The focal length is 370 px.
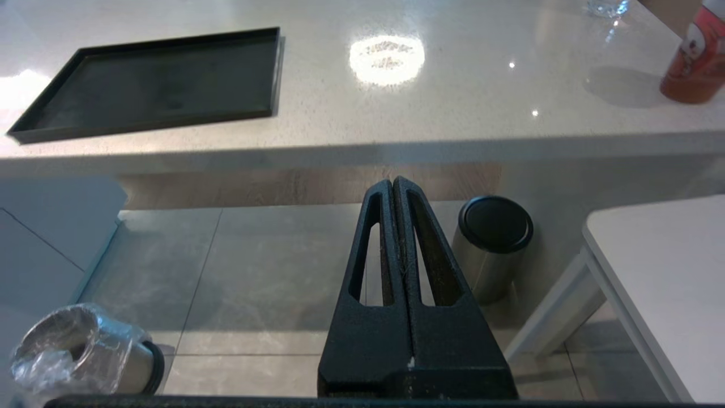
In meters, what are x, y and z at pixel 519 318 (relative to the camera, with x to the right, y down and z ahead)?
(0.485, 0.338, 1.122)

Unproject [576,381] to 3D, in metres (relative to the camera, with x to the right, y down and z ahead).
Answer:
(0.601, 0.484, 1.009)

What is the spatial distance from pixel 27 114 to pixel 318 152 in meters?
0.433

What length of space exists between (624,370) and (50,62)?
1.533 metres

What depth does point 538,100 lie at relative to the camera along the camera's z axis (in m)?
0.489

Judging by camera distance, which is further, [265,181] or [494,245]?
[265,181]

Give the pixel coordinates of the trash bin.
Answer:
(85, 352)

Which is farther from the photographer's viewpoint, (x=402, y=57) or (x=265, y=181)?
(x=265, y=181)

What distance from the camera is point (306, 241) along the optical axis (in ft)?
4.427

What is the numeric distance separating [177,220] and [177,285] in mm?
301

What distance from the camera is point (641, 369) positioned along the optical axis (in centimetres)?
101.7

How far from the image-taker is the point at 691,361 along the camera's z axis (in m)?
0.369

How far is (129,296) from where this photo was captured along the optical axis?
1.245 m

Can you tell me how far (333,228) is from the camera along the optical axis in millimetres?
1379

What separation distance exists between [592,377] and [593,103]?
2.902ft

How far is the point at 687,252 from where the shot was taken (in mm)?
450

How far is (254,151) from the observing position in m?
0.462
